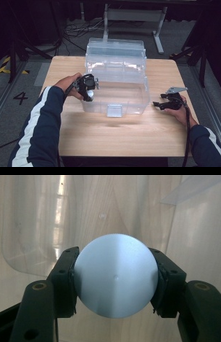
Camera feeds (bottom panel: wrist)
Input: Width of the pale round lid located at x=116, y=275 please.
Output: Around 4.6 cm.
